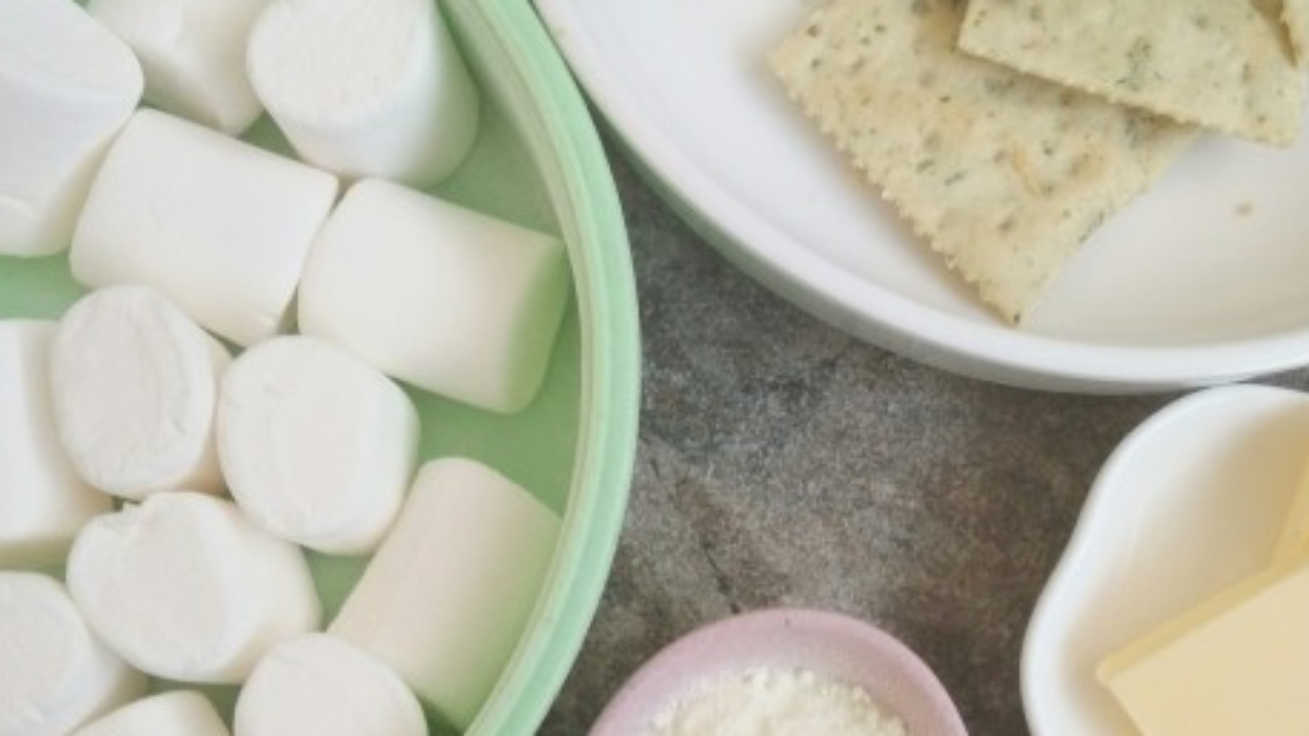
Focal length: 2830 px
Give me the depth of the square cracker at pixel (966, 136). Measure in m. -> 0.352 metres
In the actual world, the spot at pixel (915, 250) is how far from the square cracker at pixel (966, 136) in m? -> 0.016 metres
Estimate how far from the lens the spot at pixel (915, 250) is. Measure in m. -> 0.355 metres
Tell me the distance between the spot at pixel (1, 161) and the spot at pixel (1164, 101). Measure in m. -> 0.141 metres
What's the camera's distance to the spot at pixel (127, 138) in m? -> 0.338 metres
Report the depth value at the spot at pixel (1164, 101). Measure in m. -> 0.349 metres
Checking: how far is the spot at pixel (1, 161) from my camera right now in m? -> 0.337 metres
